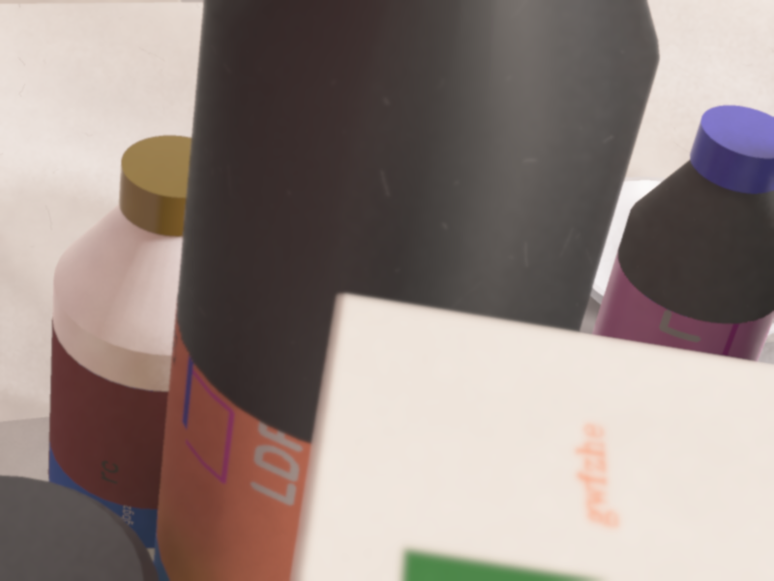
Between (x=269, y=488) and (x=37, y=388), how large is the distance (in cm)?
23.5

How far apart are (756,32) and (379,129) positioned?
2.034 feet

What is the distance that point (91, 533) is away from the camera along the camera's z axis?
1.120ft

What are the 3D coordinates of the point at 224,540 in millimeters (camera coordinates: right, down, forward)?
(-35, 55, 337)

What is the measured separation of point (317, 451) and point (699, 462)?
4.1 centimetres

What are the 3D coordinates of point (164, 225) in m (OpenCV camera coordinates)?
(-0.059, -0.017, 0.413)

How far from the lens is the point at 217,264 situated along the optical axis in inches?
11.89

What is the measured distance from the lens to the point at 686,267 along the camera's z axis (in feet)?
1.579

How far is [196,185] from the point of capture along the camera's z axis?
0.303 meters

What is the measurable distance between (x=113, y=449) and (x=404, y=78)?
215 mm

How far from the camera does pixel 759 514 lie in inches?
6.25

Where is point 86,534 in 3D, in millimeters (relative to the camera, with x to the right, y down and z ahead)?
(-66, 54, 341)

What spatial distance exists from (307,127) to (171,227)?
0.152 meters

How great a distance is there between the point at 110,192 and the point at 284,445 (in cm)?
34.1

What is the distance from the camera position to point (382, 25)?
260 mm

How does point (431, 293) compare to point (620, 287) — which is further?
point (620, 287)

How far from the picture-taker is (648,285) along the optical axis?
491mm

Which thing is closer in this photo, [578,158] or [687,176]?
[578,158]

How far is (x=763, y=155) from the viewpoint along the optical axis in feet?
1.532

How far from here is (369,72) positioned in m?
0.261

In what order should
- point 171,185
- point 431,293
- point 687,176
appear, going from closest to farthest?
1. point 431,293
2. point 171,185
3. point 687,176

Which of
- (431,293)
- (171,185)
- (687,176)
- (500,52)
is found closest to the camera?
(500,52)
